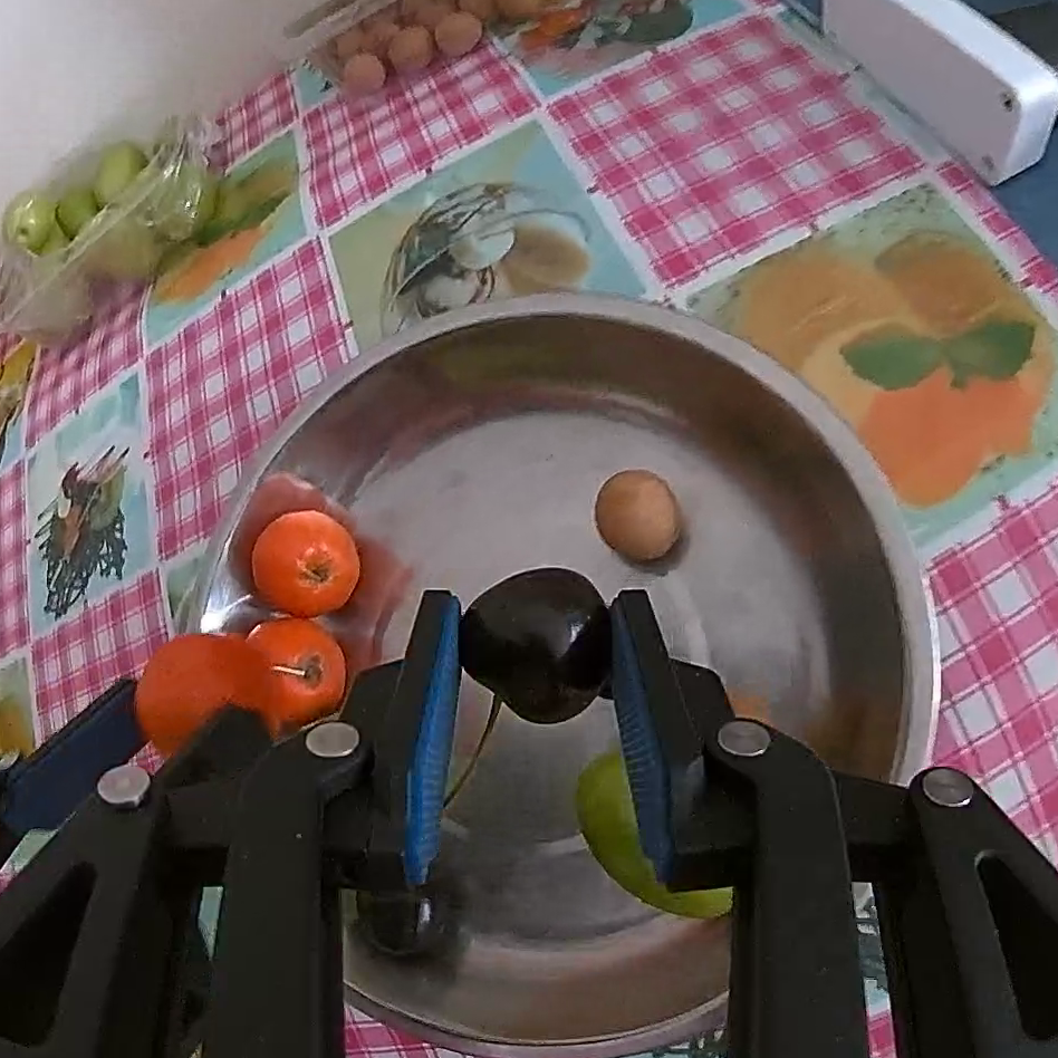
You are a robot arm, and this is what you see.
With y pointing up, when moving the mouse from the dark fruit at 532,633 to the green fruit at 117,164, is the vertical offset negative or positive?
positive
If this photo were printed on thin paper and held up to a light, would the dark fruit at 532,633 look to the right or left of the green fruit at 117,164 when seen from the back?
left
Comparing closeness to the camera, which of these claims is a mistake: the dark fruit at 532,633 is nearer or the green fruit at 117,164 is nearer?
the green fruit is nearer
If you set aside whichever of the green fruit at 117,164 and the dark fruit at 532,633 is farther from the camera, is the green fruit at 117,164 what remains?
no
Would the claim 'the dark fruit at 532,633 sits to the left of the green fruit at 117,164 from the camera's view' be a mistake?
yes
